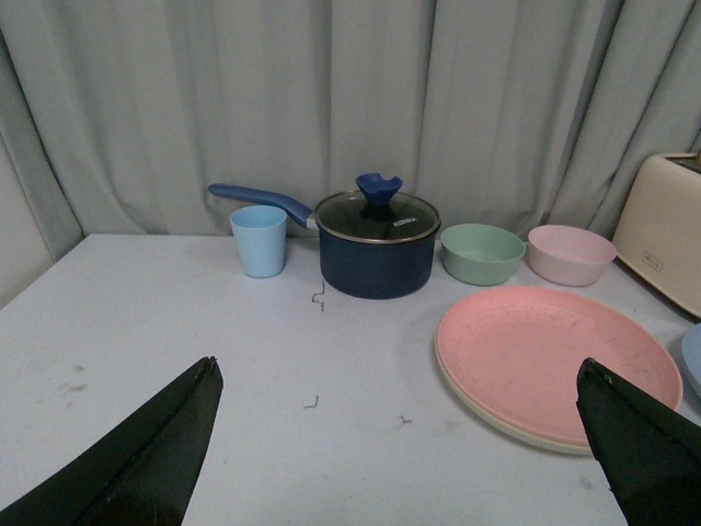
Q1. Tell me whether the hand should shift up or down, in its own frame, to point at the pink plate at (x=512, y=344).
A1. In gripper coordinates, the vertical direction toward the pink plate at (x=512, y=344) is down.

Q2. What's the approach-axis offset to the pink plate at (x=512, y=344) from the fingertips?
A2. 30.2 centimeters more.

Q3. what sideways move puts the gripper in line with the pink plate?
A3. 17.2 centimeters right to line up with the pink plate.

